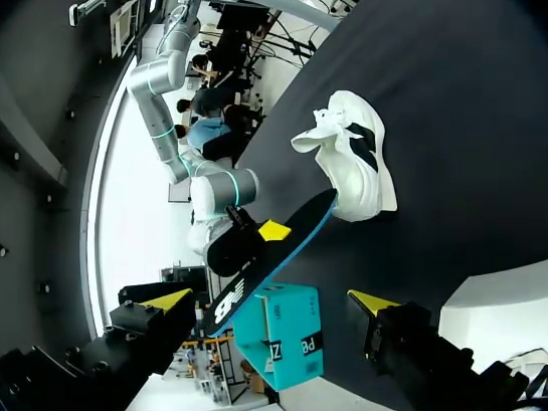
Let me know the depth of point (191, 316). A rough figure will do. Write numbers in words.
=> nine centimetres
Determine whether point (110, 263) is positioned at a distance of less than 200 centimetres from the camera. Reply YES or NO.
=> NO
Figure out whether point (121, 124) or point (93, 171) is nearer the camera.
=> point (93, 171)
